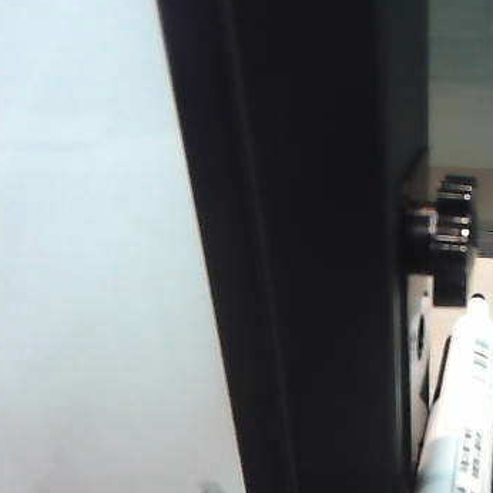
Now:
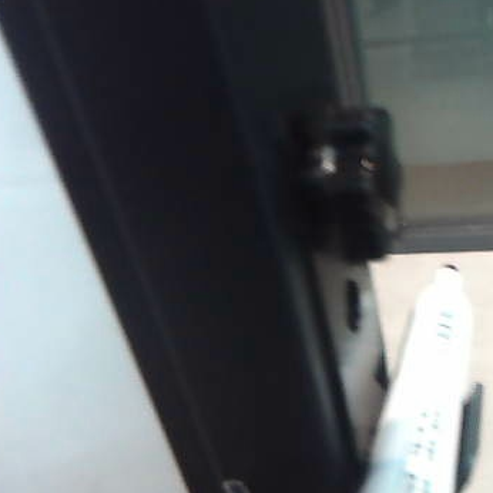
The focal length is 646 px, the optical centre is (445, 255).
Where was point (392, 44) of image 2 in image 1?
hidden
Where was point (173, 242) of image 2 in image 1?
[306, 280]
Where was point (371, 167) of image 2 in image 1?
[467, 233]
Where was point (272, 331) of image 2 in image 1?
[372, 357]
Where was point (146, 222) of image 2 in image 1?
[288, 263]
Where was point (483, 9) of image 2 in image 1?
[492, 18]
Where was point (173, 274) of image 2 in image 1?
[300, 304]
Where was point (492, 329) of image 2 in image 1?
hidden
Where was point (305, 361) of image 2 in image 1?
[392, 382]
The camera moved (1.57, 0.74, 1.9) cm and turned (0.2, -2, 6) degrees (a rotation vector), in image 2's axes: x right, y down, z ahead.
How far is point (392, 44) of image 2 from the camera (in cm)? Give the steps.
Match in image 1: hidden, so can't triangulate
Depth by eye ~ 173.0 cm
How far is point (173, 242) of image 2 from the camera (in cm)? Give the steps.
Match in image 1: (306, 280)
Lens distortion: small
Corrected for the turn = (306, 280) rotated by (-0.2, 2, -6) degrees = (333, 295)
Disparity in x = 333 - 173 = 160 px
Pixels from centre = 333 - 445 = -112 px
Depth = (focal length * move right - pixels from centre * move ahead) / disparity = (646 * 1.57 - (-112) * 1.9) / 160 = (1014.22 - (-212.8)) / 160 = 1227.02 / 160 = 7.7 cm
